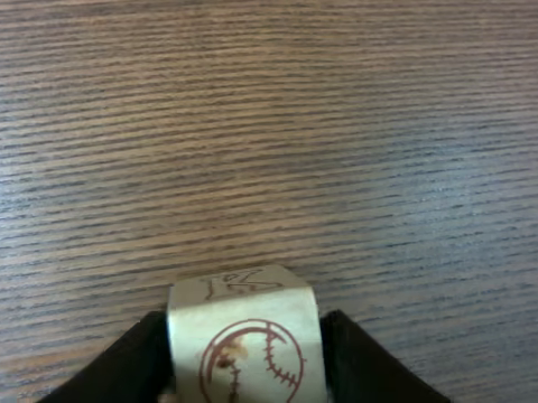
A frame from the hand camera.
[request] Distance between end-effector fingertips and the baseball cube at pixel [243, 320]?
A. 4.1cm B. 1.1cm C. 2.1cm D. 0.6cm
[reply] C
